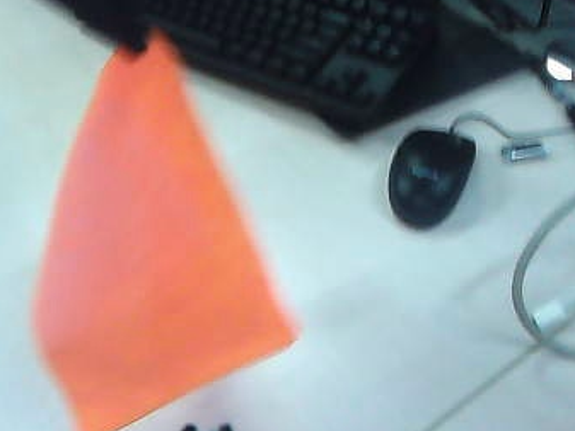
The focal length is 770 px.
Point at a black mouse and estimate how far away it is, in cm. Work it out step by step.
Location: (432, 160)
Edges: (391, 164), (461, 190)
Span in pixels = √((461 - 391)² + (190 - 164)²) = 75 px
Real span ≈ 5.9 cm
Distance = focal length · real span / span in pixels = 770 · 5.9 / 75 = 60.6 cm
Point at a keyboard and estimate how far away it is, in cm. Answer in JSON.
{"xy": [319, 43], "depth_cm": 71.4}
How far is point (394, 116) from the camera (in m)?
0.695
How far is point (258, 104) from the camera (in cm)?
72.9
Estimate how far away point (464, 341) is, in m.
0.528
